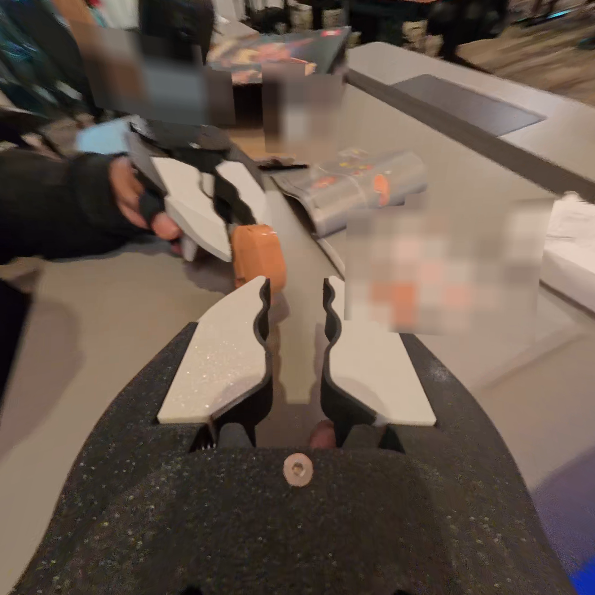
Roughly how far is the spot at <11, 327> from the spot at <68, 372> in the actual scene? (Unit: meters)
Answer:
0.101 meters
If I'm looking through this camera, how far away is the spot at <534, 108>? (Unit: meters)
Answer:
0.364 meters
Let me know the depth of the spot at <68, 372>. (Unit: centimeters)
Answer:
22.5 centimeters
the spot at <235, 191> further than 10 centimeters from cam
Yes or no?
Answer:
yes
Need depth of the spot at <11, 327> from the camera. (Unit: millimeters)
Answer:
257 millimeters
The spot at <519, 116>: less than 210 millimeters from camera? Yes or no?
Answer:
no
